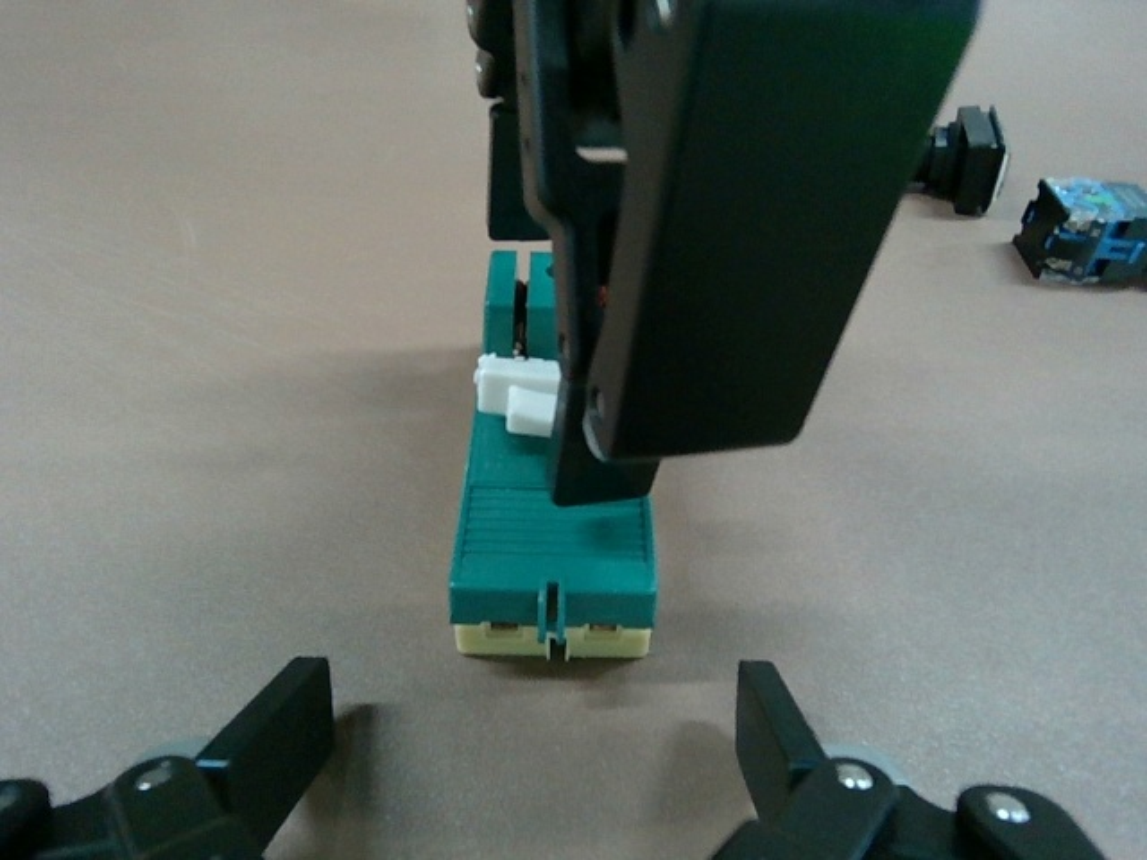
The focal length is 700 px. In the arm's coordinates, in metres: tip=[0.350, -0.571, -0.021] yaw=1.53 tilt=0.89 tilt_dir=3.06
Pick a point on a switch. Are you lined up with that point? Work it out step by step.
Switch: at (552, 538)
Spot straight below the gripper: (535, 700)
Offset right in the picture: about 0.003 m
Offset up in the picture: about 0.018 m
Picture right, in the arm's axes = (cos(yaw), sin(yaw)) = (cos(1.53), sin(1.53)) = (0.041, 0.999)
Picture up, in the arm's axes = (-sin(yaw), cos(yaw)) = (-0.999, 0.041)
Move = offset right * picture right + offset up * picture up = 0.003 * (0.041, 0.999) + 0.018 * (-0.999, 0.041) = (-0.018, 0.004) m
New position = tip + move = (0.350, -0.571) + (-0.018, 0.004) = (0.332, -0.567) m
Length of the move = sqrt((-0.018)^2 + 0.004^2) = 0.018 m
Lined up (within 0.02 m)? 0.018 < 0.02, so yes
